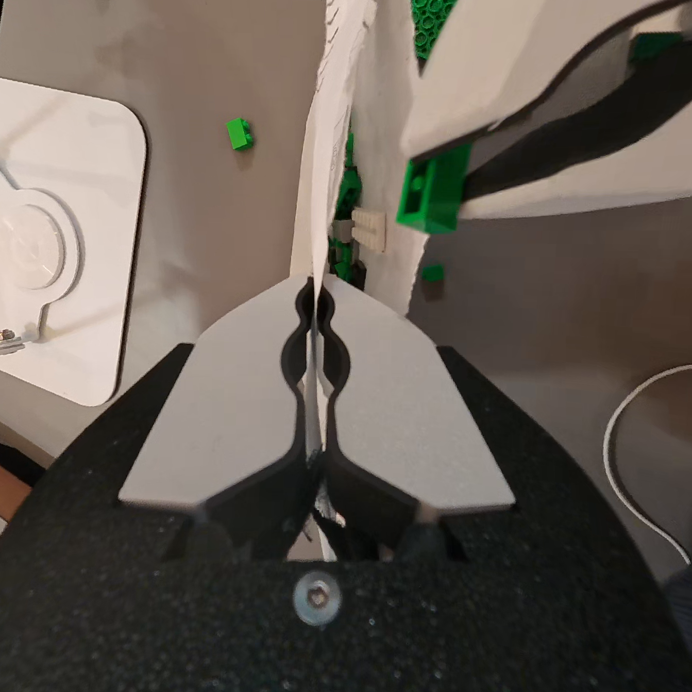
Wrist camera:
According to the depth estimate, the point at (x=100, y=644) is 47 mm from the camera.
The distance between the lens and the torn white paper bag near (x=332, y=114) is 106 mm.
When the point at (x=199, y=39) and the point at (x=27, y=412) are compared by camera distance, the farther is the point at (x=27, y=412).
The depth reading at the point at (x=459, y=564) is 57 mm.
